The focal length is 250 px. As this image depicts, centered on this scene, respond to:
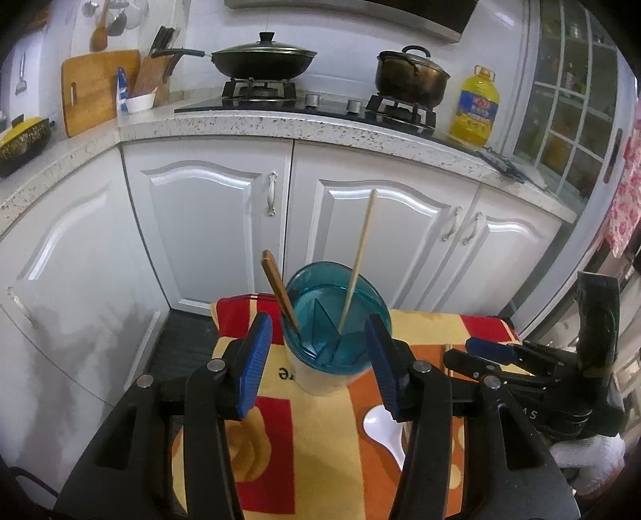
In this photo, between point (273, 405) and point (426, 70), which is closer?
point (273, 405)

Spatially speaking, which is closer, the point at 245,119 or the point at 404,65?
the point at 245,119

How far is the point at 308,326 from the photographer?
0.28 meters

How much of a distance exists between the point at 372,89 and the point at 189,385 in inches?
42.19

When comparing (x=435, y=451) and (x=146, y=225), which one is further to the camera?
(x=146, y=225)

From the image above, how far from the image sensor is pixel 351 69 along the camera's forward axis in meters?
0.74

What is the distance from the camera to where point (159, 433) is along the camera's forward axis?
1.98 inches

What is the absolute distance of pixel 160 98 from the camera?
0.60m

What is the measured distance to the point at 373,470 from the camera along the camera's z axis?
21.9 cm

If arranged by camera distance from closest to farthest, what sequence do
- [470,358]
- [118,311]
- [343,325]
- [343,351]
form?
[470,358] → [343,351] → [343,325] → [118,311]

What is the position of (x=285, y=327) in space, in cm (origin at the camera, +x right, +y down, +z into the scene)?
(-3.0, 6.2, 23.0)

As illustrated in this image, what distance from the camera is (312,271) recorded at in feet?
0.90

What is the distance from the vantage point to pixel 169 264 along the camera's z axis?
68.9 centimetres

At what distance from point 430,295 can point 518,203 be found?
40.7cm

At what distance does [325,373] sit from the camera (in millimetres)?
216

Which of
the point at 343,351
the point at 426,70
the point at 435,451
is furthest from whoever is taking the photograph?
the point at 426,70

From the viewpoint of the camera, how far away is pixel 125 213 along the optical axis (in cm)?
51.4

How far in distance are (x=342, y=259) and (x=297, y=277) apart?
0.40 meters

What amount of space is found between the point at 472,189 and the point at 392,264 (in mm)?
298

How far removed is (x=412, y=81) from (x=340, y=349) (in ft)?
2.23

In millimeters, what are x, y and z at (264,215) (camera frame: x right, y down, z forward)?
(-123, -110, 565)

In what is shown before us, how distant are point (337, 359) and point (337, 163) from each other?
0.38 meters

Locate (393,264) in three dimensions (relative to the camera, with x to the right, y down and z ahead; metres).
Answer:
(0.208, 0.006, 0.656)
